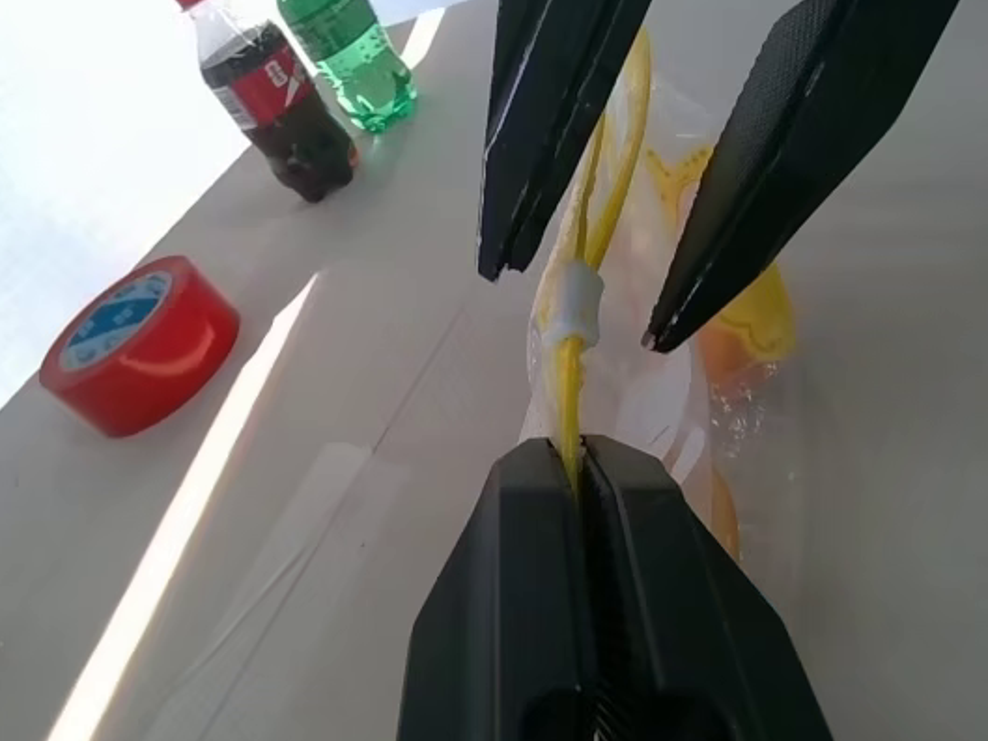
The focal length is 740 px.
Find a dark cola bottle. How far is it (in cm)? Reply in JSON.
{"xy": [268, 86], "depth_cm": 46.9}
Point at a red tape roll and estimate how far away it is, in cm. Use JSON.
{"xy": [139, 342], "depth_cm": 41.8}
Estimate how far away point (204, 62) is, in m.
0.47
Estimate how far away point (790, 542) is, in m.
0.20
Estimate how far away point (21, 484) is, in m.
0.48
